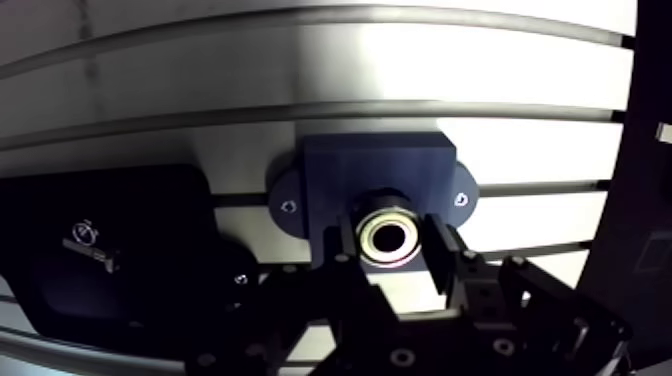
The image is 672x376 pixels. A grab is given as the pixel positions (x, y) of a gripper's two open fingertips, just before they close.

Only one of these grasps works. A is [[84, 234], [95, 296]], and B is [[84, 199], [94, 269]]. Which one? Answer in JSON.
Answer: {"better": "B", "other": "finger_hits_object"}

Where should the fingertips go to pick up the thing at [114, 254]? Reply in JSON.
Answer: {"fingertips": [[60, 216], [136, 274]]}

